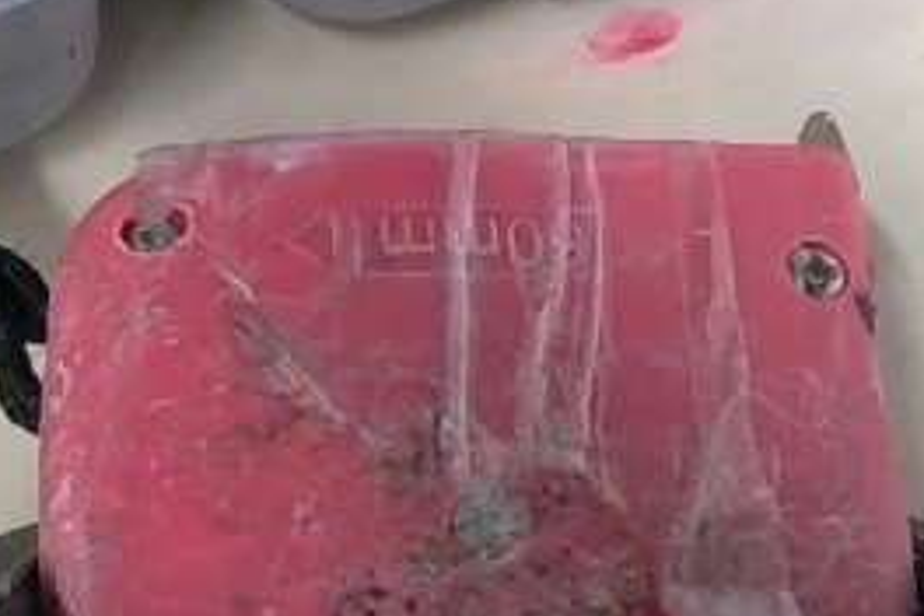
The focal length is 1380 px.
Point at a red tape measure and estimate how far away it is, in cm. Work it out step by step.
Location: (453, 551)
Endpoints: (40, 560), (911, 560)
Apparent span = 911 - 40 = 871 px
Actual span ~ 5.6 cm
Depth = focal length * actual span / apparent span = 1380 * 5.6 / 871 = 8.9 cm
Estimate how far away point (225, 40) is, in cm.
12.2
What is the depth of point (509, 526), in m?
0.085
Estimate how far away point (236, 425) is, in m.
0.089
